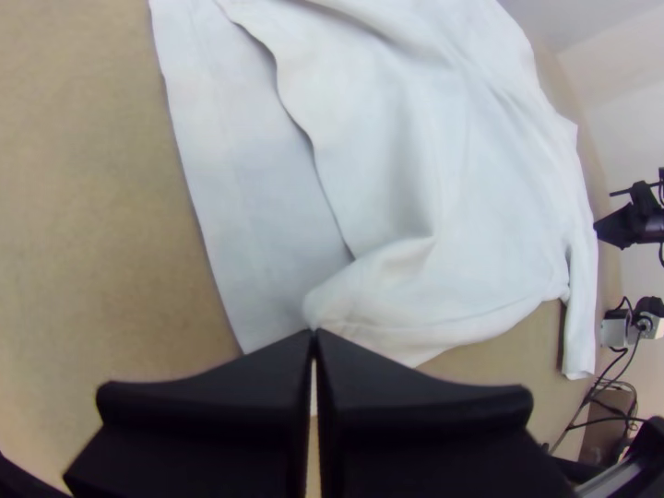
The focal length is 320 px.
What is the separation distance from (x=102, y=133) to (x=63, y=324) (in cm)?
10.0

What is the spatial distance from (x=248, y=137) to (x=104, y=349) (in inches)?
5.30

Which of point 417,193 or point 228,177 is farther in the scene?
point 417,193

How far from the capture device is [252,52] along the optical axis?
17.3 centimetres

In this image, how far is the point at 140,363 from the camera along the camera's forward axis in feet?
0.410

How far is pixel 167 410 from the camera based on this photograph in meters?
0.036

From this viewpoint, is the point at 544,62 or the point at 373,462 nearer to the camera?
the point at 373,462

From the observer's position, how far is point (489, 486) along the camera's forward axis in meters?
0.030

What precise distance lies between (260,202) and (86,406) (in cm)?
14.3

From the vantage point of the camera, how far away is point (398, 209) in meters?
0.199

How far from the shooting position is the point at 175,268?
14.0cm

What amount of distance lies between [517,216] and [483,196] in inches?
2.43

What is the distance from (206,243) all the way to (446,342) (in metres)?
0.166

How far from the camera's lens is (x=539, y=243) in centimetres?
29.4

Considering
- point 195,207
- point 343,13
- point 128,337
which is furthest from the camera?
point 343,13

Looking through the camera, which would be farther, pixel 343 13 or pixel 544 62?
pixel 544 62

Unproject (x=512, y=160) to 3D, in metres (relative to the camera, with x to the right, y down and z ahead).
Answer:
(0.190, -0.092, 0.287)

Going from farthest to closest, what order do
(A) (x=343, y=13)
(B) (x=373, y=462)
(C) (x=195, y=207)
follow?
1. (A) (x=343, y=13)
2. (C) (x=195, y=207)
3. (B) (x=373, y=462)

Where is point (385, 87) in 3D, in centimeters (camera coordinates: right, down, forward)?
(4.1, -12.0, 21.2)

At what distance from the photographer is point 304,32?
0.630 ft

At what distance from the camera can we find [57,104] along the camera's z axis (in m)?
0.113

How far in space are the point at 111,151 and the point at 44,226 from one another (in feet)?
0.171

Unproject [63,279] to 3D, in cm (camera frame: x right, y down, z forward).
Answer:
(-12.7, 1.4, 11.1)
